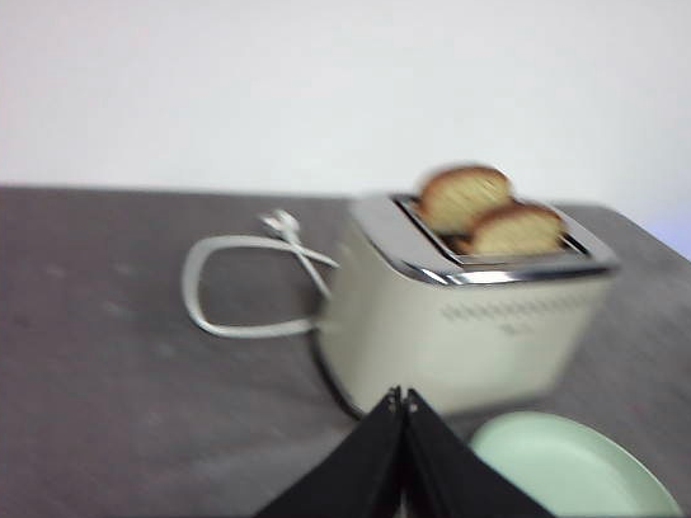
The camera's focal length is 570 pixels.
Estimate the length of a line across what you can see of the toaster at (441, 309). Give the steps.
True size ≈ 24.5 cm
Endpoints: (329, 298), (586, 325)
Apparent size = √((586 - 329)² + (325 - 298)²) = 258 px
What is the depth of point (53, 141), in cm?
71.3
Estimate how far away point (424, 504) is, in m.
0.09
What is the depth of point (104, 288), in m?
0.60
